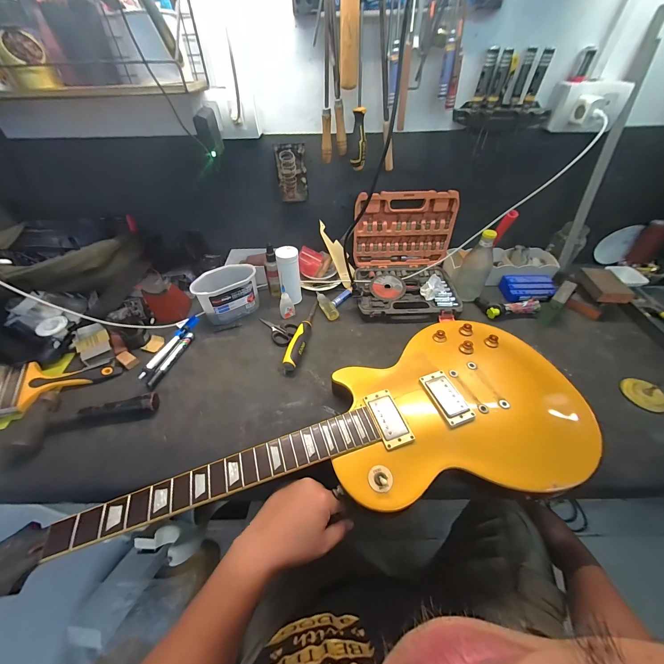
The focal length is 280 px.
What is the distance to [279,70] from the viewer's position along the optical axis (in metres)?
0.538

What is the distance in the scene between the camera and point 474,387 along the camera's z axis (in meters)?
0.480

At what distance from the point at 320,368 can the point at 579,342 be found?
1.901 feet

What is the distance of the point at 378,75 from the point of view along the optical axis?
0.525 meters

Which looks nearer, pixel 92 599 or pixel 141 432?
pixel 141 432

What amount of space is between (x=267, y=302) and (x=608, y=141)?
829mm

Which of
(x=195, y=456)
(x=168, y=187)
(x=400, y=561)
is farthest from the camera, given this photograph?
(x=400, y=561)

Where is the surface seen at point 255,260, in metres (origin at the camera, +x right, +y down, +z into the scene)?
(-0.209, -0.193, 0.769)

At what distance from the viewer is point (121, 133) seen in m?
0.618

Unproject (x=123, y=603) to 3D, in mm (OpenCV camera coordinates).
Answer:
(-564, 734, 768)

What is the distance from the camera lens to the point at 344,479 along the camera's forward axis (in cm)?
39.3

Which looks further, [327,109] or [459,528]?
[459,528]

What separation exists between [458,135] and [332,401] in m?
0.607

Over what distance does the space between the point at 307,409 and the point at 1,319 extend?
0.640 meters

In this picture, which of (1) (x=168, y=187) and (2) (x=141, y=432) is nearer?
(2) (x=141, y=432)

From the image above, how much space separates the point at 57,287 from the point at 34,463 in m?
0.329

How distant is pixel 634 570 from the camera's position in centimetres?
95.8

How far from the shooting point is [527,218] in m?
0.778

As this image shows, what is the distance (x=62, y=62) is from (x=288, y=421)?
0.736 meters

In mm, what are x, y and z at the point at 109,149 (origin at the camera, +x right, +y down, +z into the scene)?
(-501, -411, 640)

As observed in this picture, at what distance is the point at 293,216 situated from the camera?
717 mm

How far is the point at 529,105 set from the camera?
54.8 centimetres

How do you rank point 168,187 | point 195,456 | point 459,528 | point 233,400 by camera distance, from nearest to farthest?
point 195,456
point 233,400
point 459,528
point 168,187
